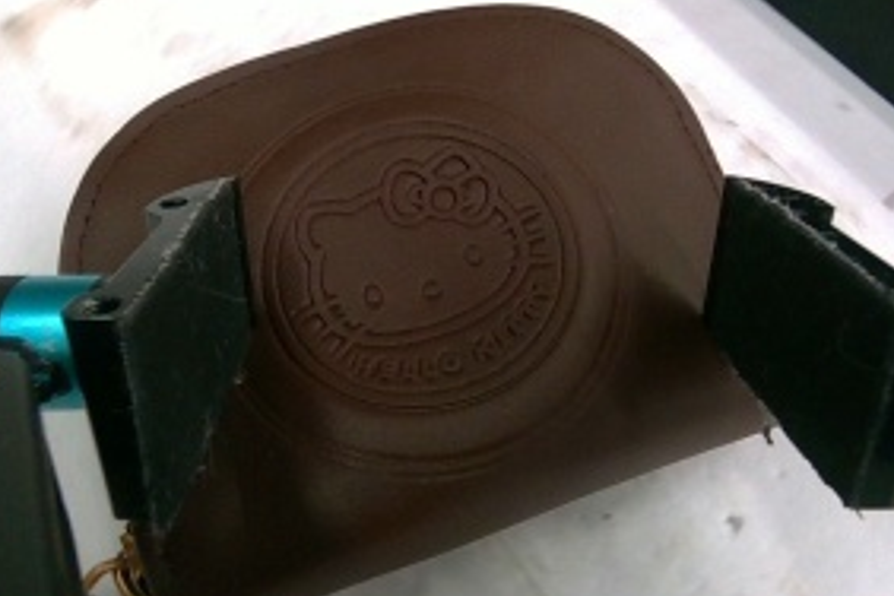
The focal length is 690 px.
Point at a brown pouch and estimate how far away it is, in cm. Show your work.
Location: (464, 147)
Edges: (311, 45), (491, 530)
Size in pixels = sqrt((491 - 311)**2 + (530 - 45)**2) = 517 px
True size ~ 8.0 cm
Depth = focal length * true size / size in pixels = 690 * 8.0 / 517 = 10.7 cm
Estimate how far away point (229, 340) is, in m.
0.091
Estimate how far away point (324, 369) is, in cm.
9.6
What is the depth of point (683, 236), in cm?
10.0
